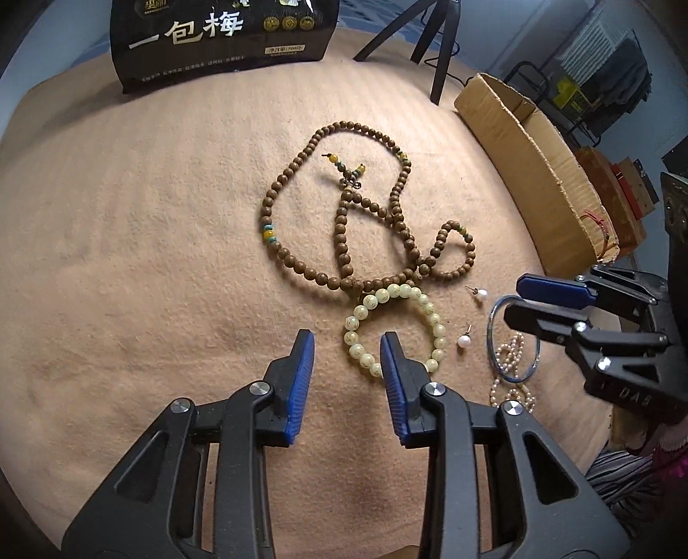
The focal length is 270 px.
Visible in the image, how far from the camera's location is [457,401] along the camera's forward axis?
7.0cm

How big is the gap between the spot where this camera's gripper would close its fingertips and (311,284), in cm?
3.6

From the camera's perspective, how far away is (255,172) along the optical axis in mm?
161

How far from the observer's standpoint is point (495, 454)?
0.191 ft

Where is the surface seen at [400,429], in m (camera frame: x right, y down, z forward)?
(0.017, 0.048, 0.068)

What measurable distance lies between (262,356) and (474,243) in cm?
17.4

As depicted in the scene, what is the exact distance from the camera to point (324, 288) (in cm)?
14.6

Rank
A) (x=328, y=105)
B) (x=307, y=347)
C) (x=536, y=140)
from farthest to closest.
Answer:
(x=536, y=140)
(x=328, y=105)
(x=307, y=347)

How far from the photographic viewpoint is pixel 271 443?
64 millimetres

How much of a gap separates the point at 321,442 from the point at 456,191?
21.4 centimetres

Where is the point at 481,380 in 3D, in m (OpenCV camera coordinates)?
(0.095, 0.075, 0.154)

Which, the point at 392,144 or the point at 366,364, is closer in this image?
the point at 366,364

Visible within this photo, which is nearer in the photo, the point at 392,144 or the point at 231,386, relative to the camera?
the point at 231,386

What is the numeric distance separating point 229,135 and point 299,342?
0.160 metres

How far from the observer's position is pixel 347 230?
164mm

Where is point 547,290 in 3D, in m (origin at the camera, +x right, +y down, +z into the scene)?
(0.134, 0.013, 0.138)

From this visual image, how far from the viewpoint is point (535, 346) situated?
0.589ft

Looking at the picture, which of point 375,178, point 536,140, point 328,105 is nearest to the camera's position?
point 375,178

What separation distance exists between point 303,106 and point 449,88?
26.7cm

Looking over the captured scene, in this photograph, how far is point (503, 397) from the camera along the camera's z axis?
6.09 inches

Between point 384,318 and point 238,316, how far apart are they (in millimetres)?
81

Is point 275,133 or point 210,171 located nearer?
point 210,171

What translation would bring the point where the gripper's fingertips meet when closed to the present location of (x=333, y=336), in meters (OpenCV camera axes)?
(-0.005, 0.000, 0.008)

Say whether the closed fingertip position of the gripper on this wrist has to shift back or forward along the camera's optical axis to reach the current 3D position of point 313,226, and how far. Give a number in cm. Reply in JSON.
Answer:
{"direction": "forward", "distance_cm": 2.8}

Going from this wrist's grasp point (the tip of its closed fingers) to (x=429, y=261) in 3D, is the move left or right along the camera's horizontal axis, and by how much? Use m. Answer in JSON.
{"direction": "right", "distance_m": 0.054}

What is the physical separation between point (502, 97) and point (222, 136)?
364 millimetres

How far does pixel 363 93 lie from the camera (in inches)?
9.15
